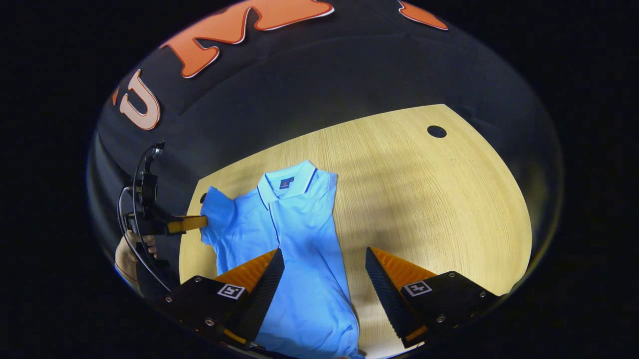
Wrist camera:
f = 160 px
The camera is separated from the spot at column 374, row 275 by 11 cm.
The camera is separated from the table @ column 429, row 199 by 24 cm.
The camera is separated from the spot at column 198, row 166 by 53 cm.
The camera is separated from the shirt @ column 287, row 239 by 30 cm.
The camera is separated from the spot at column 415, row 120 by 37 cm.
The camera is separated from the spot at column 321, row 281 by 22 cm.
